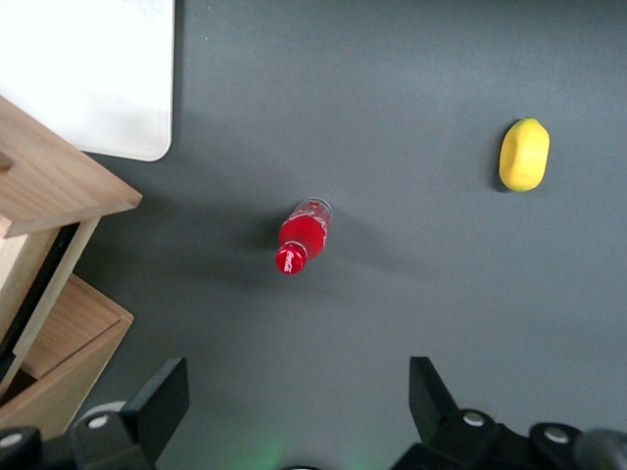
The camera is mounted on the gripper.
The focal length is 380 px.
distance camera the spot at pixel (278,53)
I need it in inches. 18.7 inches
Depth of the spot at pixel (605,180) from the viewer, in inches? 18.6 inches
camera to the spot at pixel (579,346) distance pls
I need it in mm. 537 millimetres
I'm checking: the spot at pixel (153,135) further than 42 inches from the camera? no
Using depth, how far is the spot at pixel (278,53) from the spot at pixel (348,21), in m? 0.094 metres
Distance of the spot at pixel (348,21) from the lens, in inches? 18.0 inches
